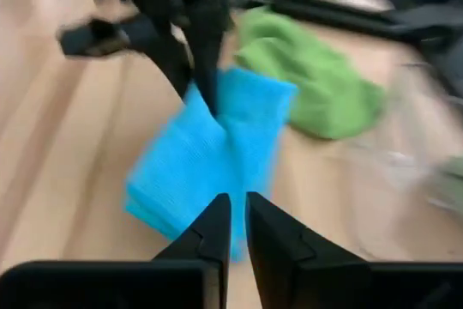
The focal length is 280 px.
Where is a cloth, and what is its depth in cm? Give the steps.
Pixel: (281, 51)
Edge pixels: (240, 22), (362, 130)
Size in the image = sqrt((362 - 240)^2 + (130 - 22)^2) = 163 px
Actual size: about 22.1 cm
Depth = focal length * actual size / size in the image = 280 * 22.1 / 163 = 38.0 cm
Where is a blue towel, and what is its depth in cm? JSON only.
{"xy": [207, 158], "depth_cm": 19.8}
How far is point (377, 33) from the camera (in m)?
0.519
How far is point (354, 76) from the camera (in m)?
0.405
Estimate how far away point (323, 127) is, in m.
0.321
